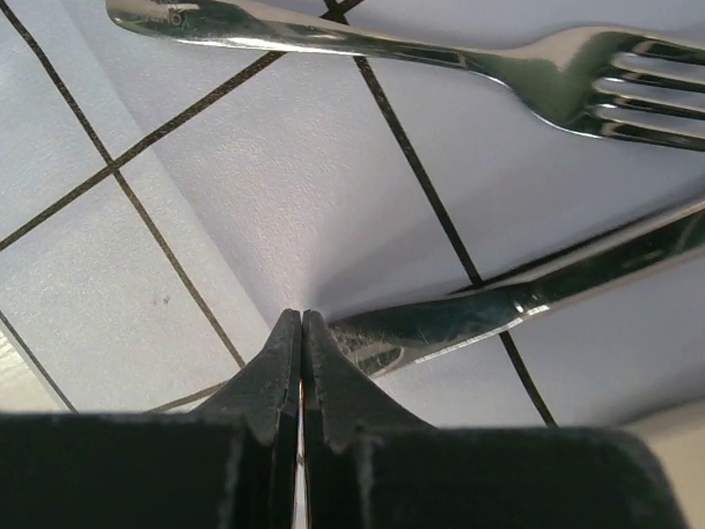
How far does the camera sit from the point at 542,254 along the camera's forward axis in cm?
13.6

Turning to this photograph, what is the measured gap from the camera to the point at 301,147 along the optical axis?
0.14 meters

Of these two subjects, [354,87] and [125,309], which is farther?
[125,309]

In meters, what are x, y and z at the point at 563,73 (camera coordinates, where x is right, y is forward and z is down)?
(0.048, 0.119, -0.044)

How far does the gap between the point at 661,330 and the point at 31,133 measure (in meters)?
0.19

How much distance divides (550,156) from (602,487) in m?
0.11

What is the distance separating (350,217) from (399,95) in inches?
1.38

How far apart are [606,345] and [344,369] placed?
3.32 inches

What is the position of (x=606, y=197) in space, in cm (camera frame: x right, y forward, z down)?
(6.2, 12.9, -1.7)

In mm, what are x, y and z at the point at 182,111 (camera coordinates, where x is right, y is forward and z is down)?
(-49, 139, -44)

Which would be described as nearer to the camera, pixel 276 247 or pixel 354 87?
pixel 354 87

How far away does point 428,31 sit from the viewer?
4.78 inches

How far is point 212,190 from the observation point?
14.7 cm

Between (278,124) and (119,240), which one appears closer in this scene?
(278,124)

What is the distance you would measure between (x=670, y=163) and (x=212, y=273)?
12.7 centimetres

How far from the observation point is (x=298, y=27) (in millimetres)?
125

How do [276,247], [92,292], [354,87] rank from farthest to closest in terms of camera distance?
[92,292] → [276,247] → [354,87]

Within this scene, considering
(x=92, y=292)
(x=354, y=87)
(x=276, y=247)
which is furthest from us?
(x=92, y=292)

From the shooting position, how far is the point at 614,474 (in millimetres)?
32

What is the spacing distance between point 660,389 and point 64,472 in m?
0.15

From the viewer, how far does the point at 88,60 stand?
139mm

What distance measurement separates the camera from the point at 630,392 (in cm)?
14.6

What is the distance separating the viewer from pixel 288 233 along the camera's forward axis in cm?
14.8
